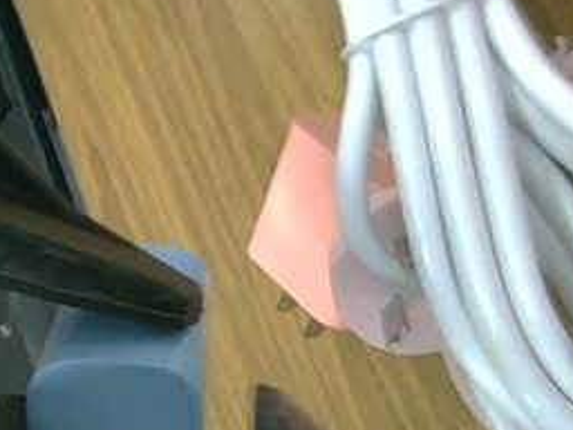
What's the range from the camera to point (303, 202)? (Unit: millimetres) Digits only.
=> 232
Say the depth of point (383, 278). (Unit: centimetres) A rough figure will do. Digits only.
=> 19
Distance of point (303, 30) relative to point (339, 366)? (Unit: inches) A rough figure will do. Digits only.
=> 4
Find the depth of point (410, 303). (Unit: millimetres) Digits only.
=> 193
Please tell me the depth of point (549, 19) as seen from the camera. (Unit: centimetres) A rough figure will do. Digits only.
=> 21
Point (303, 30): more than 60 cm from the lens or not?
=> no
